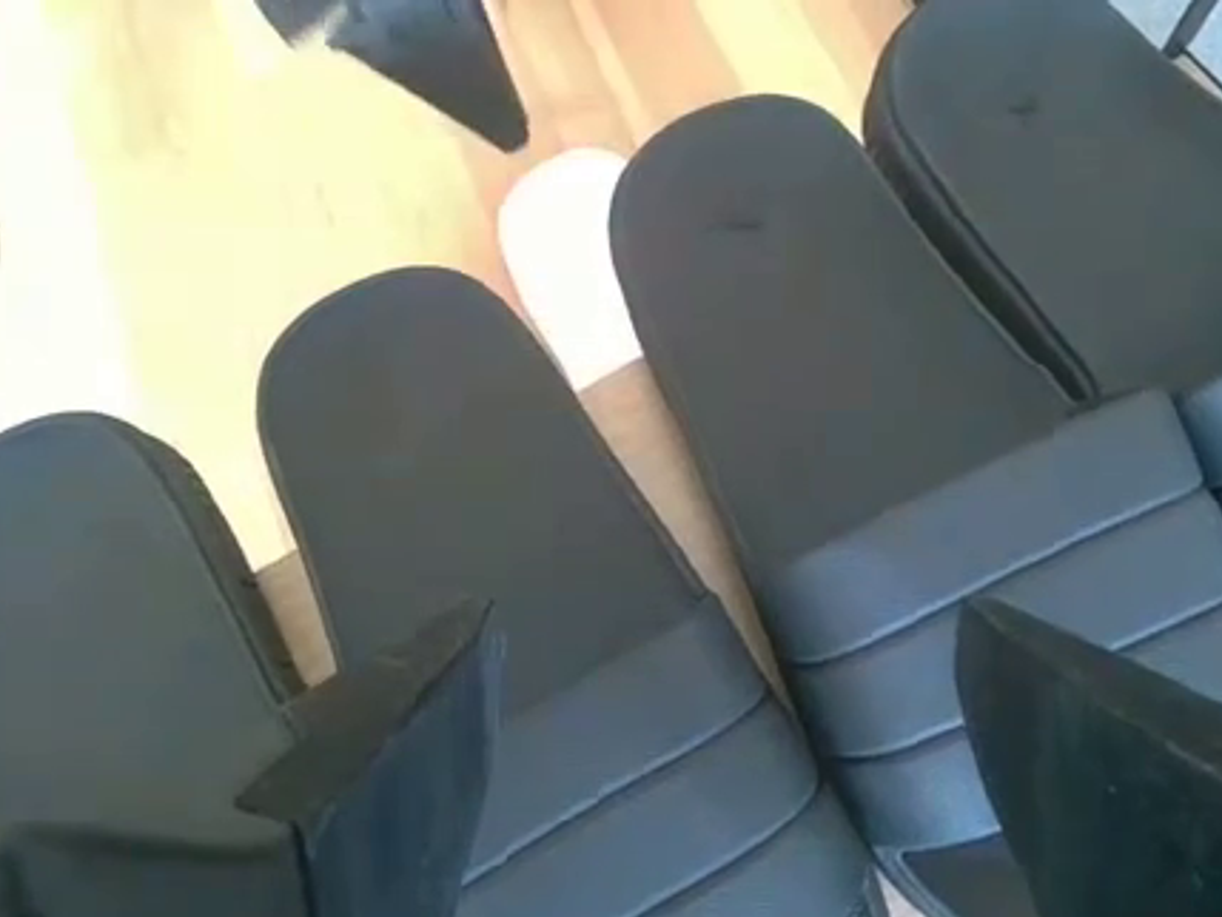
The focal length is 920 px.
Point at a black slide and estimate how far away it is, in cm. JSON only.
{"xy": [901, 451], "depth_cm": 21.0}
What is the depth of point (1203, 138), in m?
0.23
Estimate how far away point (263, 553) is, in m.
0.26
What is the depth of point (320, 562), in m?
0.21
